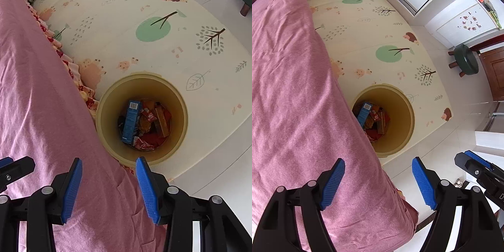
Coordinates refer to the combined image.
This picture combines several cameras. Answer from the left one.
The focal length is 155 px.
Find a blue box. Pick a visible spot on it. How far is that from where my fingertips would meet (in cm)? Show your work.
Where the fingertips would meet: pixel (109, 164), depth ≈ 12.9 cm
Blue box: pixel (130, 121), depth ≈ 62.8 cm
Ahead = object depth - fingertip depth = 62.8 - 12.9 = 49.9 cm
Right of the fingertips ≈ 9.0 cm
Down from the fingertips ≈ -3.8 cm
Total distance = sqrt(ahead^2 + right^2 + down^2) = sqrt(49.9^2 + 9.0^2 + (-3.8)^2) = 50.8 cm
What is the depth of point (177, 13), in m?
0.666
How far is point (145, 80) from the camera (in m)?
0.478
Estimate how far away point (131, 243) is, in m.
0.225
